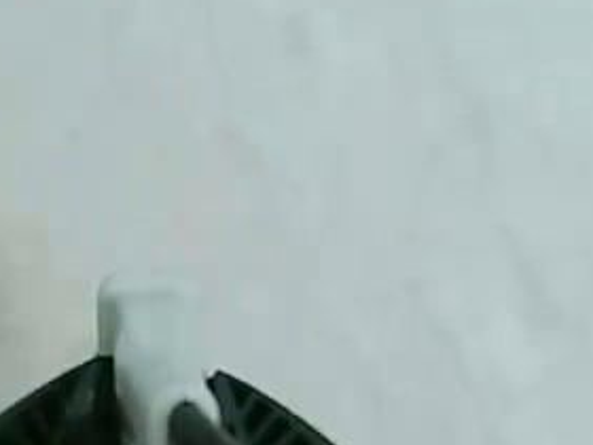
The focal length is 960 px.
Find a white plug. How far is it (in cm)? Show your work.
Location: (145, 327)
Endpoints: (115, 381), (203, 365)
Apparent size = √((203 - 115)² + (381 - 365)²) = 89 px
True size ≈ 1.2 cm
Depth = focal length · true size / apparent size = 960 · 1.2 / 89 = 12.9 cm
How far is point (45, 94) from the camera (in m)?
0.228
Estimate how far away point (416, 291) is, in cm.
21.1
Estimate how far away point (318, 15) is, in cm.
22.1
